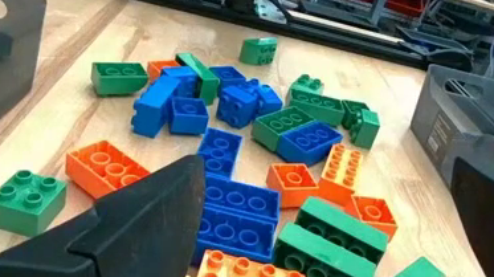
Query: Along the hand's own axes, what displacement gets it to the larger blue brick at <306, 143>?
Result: right 0.5 cm, down 12.9 cm, forward 26.6 cm
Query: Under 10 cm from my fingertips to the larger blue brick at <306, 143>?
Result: no
